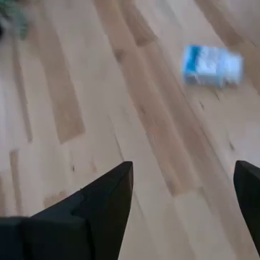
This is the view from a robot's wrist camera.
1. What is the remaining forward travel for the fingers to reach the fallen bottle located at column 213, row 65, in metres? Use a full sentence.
Measured along the approach axis, the fingertips are short of the fallen bottle located at column 213, row 65 by 0.248 m.
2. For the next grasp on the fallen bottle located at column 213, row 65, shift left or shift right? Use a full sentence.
In this image, the fallen bottle located at column 213, row 65 sits on the gripper's right.
